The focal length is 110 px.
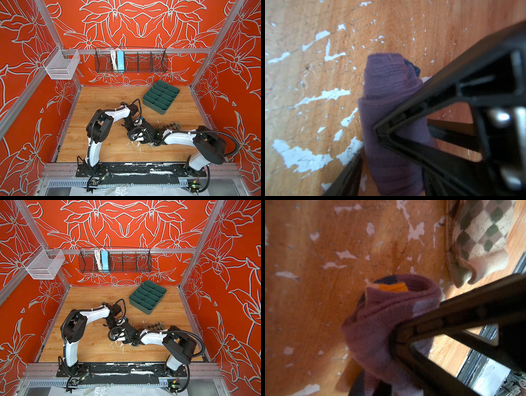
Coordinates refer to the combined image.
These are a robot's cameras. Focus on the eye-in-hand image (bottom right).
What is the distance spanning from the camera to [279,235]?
0.058 meters

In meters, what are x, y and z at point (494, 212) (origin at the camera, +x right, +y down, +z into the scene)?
(0.090, -0.073, 0.089)

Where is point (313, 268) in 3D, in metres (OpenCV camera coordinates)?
(-0.046, -0.016, 0.067)

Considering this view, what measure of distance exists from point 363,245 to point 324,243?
2.0 centimetres

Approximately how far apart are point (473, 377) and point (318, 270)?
1.164 ft

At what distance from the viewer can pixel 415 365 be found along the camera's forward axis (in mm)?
52

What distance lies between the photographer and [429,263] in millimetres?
94

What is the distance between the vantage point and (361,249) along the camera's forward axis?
72 millimetres

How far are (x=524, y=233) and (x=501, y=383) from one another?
0.608 meters

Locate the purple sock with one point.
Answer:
(382, 305)

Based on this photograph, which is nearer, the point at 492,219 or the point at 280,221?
the point at 280,221

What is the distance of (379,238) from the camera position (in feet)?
0.242

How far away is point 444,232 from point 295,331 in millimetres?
127

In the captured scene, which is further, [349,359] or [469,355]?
[469,355]

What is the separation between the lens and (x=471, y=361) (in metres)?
0.225

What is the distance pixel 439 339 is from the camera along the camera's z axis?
14.2 cm

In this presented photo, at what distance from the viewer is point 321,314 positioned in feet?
0.253

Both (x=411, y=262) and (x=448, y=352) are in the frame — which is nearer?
(x=411, y=262)
